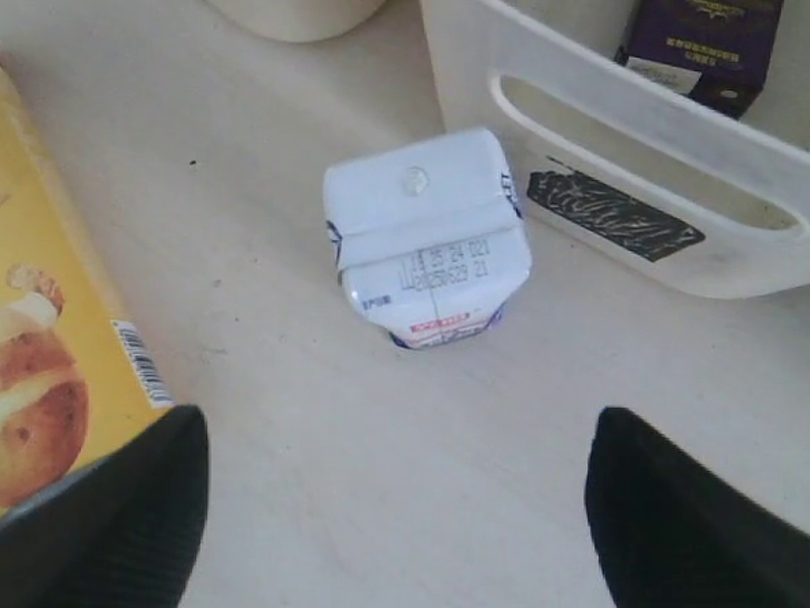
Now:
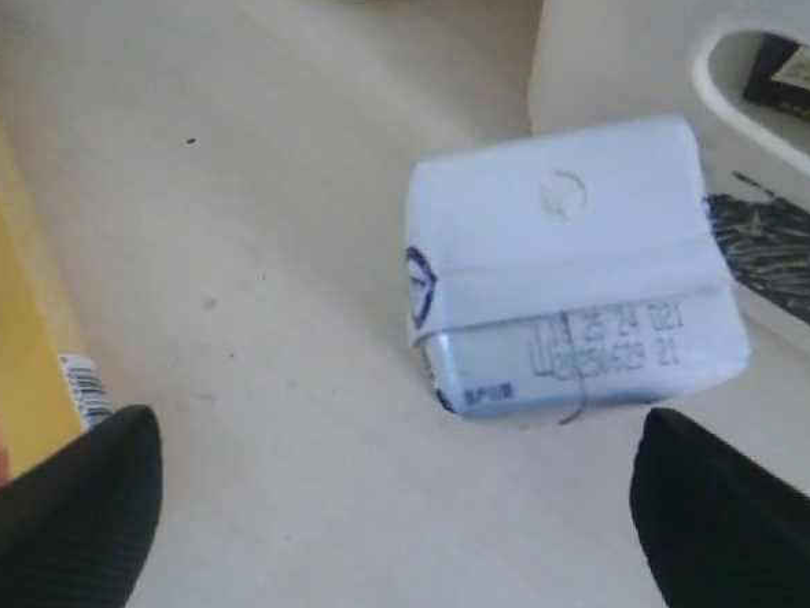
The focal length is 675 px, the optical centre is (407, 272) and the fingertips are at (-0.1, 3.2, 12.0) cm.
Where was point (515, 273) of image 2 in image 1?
[388, 229]
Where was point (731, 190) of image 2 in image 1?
[552, 167]
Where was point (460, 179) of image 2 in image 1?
[352, 176]
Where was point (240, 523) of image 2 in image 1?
[255, 439]
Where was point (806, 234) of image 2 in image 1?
[601, 192]
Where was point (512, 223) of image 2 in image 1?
[385, 200]
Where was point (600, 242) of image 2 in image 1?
[438, 207]
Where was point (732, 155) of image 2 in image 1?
[539, 146]
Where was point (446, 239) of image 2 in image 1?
[346, 214]
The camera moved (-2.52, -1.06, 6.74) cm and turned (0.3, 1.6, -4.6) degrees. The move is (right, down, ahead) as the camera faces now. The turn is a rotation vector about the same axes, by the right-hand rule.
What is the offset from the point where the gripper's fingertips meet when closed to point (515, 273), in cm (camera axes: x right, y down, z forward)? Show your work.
Same point in image 1: (388, 229)
Lens distortion: small
With the camera's turn undone = (388, 229) rotated by (-0.3, -1.6, 4.6) degrees = (373, 230)
Shift in x = 373 - 515 = -142 px
Pixels from centre = 373 - 407 = -34 px
Depth = (focal length * move right - pixels from centre * move ahead) / shift = (675 * (-2.52) - (-34) * 6.74) / (-142) = (-1701 - (-229.16)) / (-142) = -1471.84 / (-142) = 10.4 cm
Right of the camera = (x - centre x) * depth / focal length = (515 - 407) * 10.4 / 675 = 1.7 cm
Down from the camera = (y - centre y) * depth / focal length = (273 - 272) * 10.4 / 675 = 0.0 cm
Offset = (right, down, depth) - fingertips = (1.7, 0.0, 10.4) - (-0.1, 3.2, 12.0) = (1.8, -3.2, -1.6) cm
Between the fingers? no
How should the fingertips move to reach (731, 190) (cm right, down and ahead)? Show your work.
Same point in image 1: (552, 167)
Lens distortion: small
With the camera's turn undone = (552, 167) rotated by (-0.3, -1.6, 4.6) degrees = (540, 182)
Shift in x = 540 - 731 = -191 px
Pixels from centre = 540 - 407 = 133 px
Depth = (focal length * move right - pixels from centre * move ahead) / shift = (675 * (-2.52) - 133 * 6.74) / (-191) = (-1701 - 896.42) / (-191) = -2597.42 / (-191) = 13.6 cm
Right of the camera = (x - centre x) * depth / focal length = (731 - 407) * 13.6 / 675 = 6.5 cm
Down from the camera = (y - centre y) * depth / focal length = (190 - 272) * 13.6 / 675 = -1.7 cm
Offset = (right, down, depth) - fingertips = (6.5, -1.7, 13.6) - (-0.1, 3.2, 12.0) = (6.6, -4.9, 1.6) cm
Between the fingers? no
